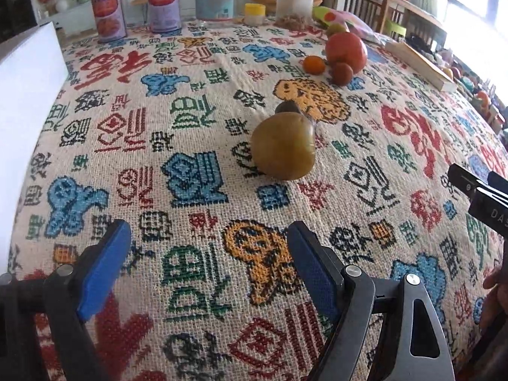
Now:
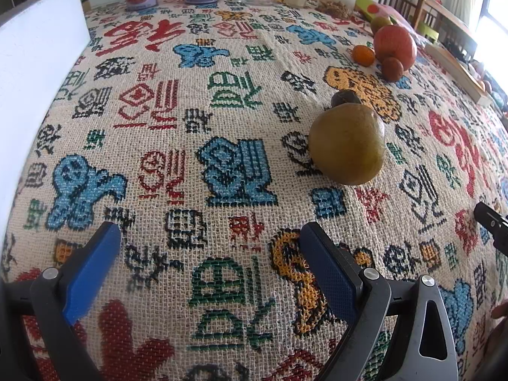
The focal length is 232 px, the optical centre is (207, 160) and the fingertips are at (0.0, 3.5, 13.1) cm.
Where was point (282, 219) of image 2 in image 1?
[232, 213]
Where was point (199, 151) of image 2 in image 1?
[164, 166]
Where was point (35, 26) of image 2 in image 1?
[21, 68]
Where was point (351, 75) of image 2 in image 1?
[301, 85]
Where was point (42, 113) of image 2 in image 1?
[33, 144]
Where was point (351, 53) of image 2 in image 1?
[303, 64]
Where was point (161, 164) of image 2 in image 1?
[134, 178]
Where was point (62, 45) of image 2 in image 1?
[44, 83]
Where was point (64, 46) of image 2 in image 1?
[46, 84]
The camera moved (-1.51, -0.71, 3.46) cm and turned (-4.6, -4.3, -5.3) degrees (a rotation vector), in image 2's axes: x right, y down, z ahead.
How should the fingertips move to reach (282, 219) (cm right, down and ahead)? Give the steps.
Same point in image 1: (232, 213)
Lens distortion: too large to triangulate
Depth by eye ≈ 11.7 cm
Right of the camera ≈ 4.0 cm
Down from the camera ≈ 3.2 cm
Offset = (right, down, depth) − fingertips = (4.0, 3.2, 11.7) − (0.0, 3.5, 13.1) = (4.0, -0.3, -1.4) cm
Between the fingers? maybe
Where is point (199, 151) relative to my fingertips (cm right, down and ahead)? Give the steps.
Same point in image 1: (164, 166)
Lens distortion: small
With the camera's turn undone = (164, 166) rotated by (4.6, 4.3, 5.3) degrees = (182, 144)
Disparity in x = 182 − 199 = -17 px
Pixels from centre = 182 − 207 = -25 px
Depth = (focal length × move right − pixels from centre × move ahead) ÷ disparity = (232 × (-1.51) − (-25) × 3.46) ÷ (-17) = (-350.32 − (-86.5)) ÷ (-17) = -263.82 ÷ (-17) = 15.5 cm
Right of the camera = (x − centre x) × depth ÷ focal length = (199 − 207) × 15.5 ÷ 232 = -0.5 cm
Down from the camera = (y − centre y) × depth ÷ focal length = (151 − 160) × 15.5 ÷ 232 = -0.6 cm
Offset = (right, down, depth) − fingertips = (-0.5, -0.6, 15.5) − (0.0, 3.5, 13.1) = (-0.5, -4.1, 2.4) cm
Between the fingers? no
